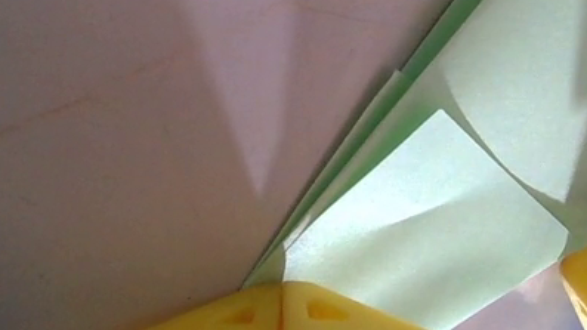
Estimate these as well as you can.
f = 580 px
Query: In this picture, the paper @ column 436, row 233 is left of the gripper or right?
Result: right
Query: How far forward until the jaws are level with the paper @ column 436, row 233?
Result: It's 13 mm.
